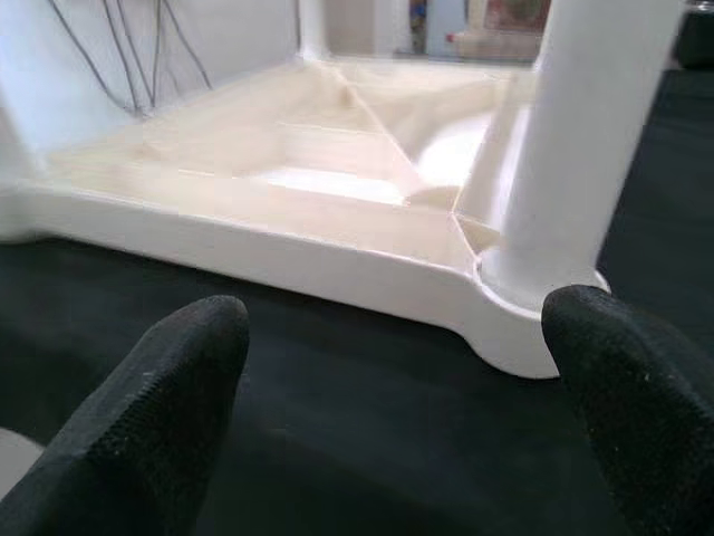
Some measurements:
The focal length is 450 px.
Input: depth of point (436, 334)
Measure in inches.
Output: 8.0
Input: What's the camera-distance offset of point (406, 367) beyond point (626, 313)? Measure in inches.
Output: 4.8
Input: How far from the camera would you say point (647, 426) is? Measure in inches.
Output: 2.7
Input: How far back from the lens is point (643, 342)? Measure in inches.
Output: 2.8
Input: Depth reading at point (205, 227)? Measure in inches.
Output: 8.5
